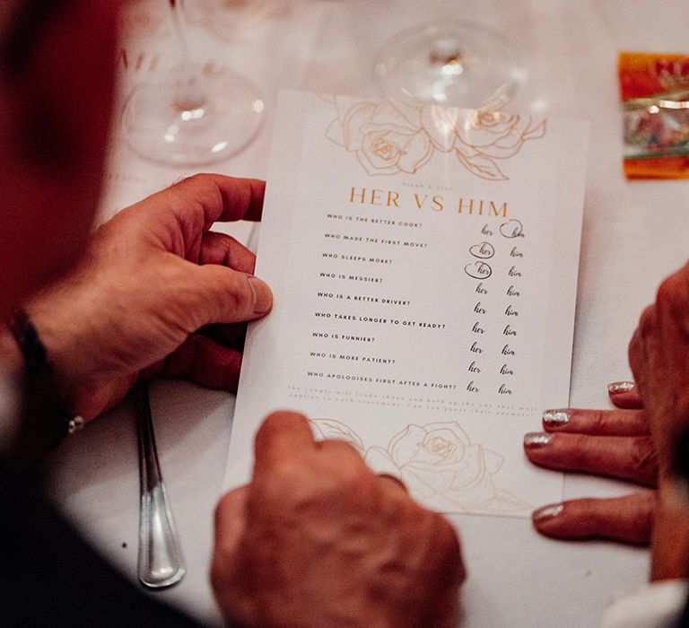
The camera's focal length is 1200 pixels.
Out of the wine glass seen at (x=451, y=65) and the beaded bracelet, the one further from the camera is the wine glass.
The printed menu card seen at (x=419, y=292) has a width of 6.1 inches.
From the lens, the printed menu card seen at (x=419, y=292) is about 22.4 inches away.
